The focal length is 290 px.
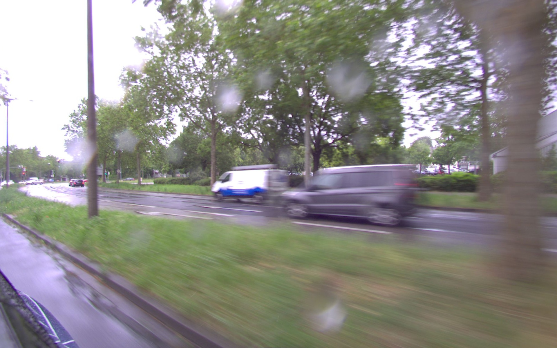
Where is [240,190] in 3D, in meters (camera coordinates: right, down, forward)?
(-2.02, 1.01, 17.26)

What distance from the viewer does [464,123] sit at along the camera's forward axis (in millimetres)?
18157

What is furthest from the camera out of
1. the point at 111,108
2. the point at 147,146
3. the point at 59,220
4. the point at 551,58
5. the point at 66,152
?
the point at 66,152

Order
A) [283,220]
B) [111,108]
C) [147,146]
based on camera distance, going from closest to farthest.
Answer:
[283,220] → [111,108] → [147,146]

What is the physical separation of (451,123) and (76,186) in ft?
206

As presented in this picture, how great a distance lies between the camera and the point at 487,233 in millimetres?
7089

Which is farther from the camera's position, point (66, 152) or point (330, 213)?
point (66, 152)

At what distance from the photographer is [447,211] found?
7.38 metres

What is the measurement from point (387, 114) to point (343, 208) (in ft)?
43.3

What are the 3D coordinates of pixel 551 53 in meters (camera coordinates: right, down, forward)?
(2.56, -1.08, 2.67)

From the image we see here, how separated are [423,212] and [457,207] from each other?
80cm

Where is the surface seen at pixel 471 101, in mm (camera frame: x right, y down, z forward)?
(11733, -4174, 17235)

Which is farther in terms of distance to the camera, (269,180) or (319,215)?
(269,180)

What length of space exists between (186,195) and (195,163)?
844 inches

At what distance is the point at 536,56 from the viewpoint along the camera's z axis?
2716 millimetres

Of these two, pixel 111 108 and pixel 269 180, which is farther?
pixel 111 108

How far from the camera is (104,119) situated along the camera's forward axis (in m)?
38.3

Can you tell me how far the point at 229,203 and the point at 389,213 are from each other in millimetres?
11214

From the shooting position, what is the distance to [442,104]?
17625 mm

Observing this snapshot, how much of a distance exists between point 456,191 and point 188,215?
9.18 metres

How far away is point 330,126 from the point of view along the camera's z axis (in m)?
31.5

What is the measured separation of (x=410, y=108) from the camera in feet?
59.3

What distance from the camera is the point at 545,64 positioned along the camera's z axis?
2.69 m
